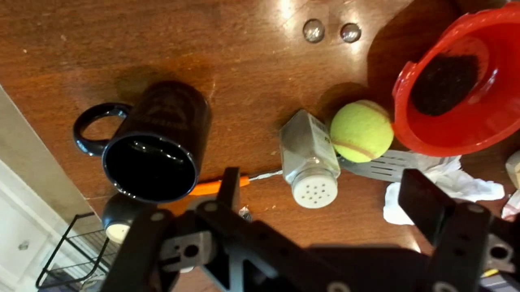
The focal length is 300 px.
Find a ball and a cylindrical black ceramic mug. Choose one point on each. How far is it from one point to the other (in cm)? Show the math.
Ball: pixel (362, 132), depth ~ 28.5 cm
Cylindrical black ceramic mug: pixel (152, 153), depth ~ 29.5 cm
Offset in the image plane ~ 20.5 cm
Depth offset = 29.5 - 28.5 = 1.0 cm
Straight-line distance = sqrt(offset in the image plane**2 + depth offset**2) = sqrt(20.5**2 + 1.0**2) = 20.5 cm
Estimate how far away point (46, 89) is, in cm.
31.4
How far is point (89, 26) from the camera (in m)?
0.276
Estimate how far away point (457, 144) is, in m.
0.309
